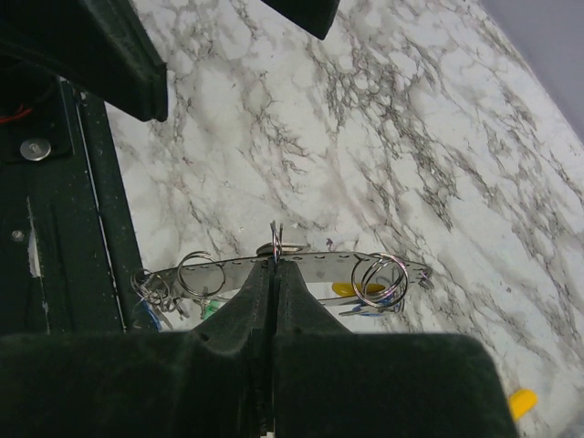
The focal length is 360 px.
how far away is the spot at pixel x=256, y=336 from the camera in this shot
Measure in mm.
73 millimeters
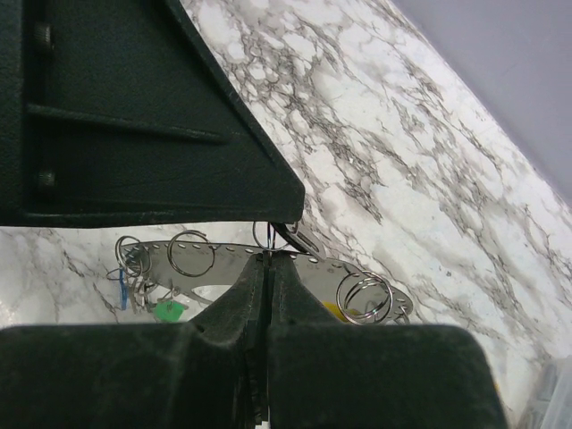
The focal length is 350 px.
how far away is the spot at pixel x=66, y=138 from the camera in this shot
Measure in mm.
79 millimeters
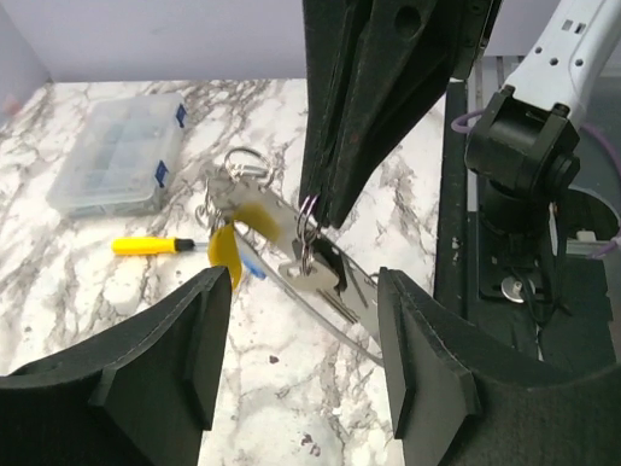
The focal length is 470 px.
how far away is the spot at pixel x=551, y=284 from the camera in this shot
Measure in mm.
434 millimeters
